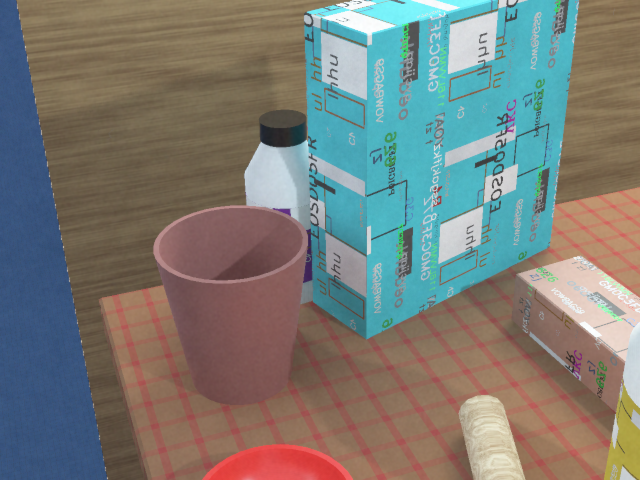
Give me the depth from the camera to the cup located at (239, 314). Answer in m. 0.484
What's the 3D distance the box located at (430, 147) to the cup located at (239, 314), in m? 0.156
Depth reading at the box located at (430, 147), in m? 0.544
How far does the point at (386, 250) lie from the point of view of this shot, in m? 0.556
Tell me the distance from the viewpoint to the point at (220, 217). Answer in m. 0.542
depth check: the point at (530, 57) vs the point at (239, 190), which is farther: point at (239, 190)
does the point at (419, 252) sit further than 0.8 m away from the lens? no
